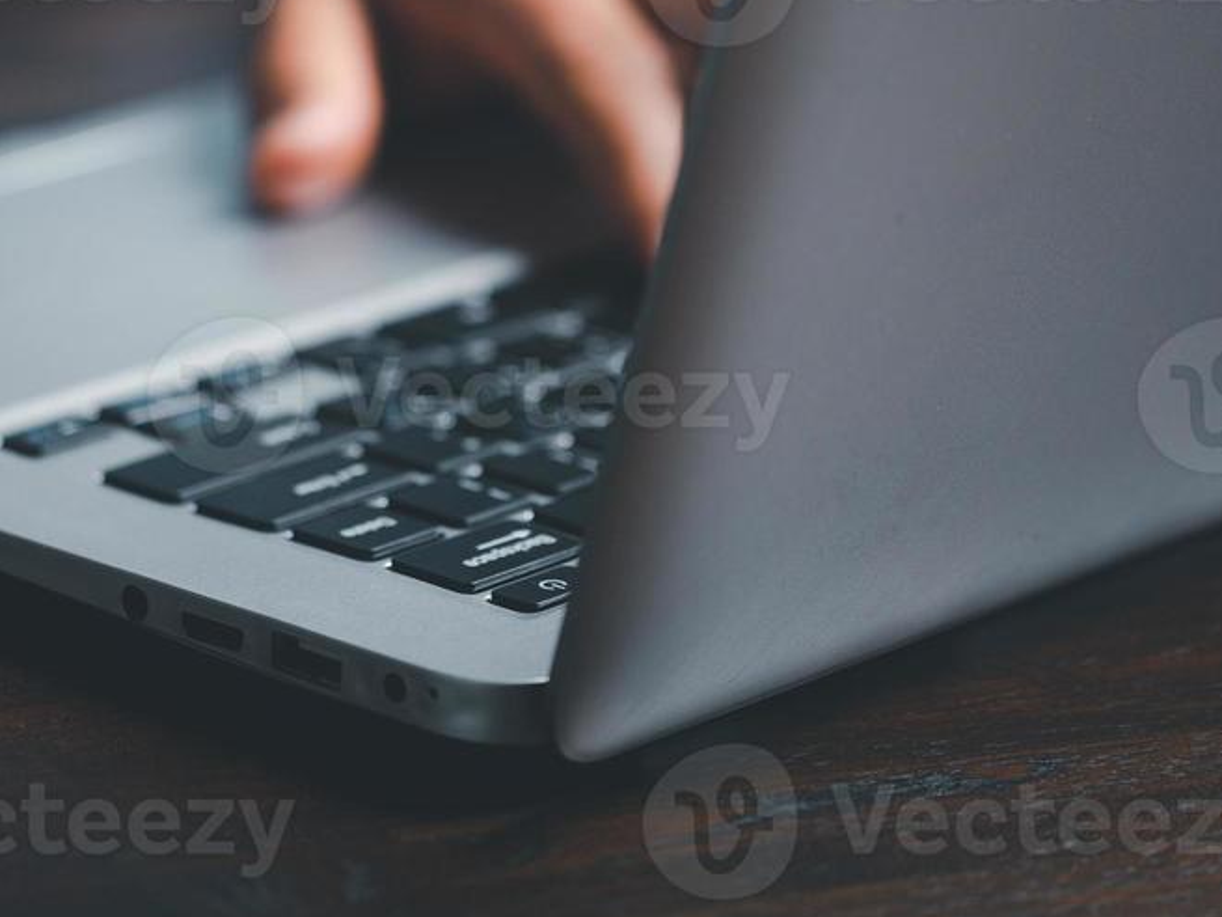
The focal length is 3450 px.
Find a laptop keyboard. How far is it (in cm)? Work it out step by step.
Pixel: (401, 440)
Opposite edges: (8, 451), (615, 414)
Size in pixels = sqrt((615 - 8)^2 + (451 - 414)^2) = 608 px
Physical size ≈ 11.0 cm
Distance = focal length * physical size / size in pixels = 3450 * 11.0 / 608 = 62.4 cm
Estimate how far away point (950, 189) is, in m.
0.505
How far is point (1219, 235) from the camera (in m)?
0.556
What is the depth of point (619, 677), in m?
0.512
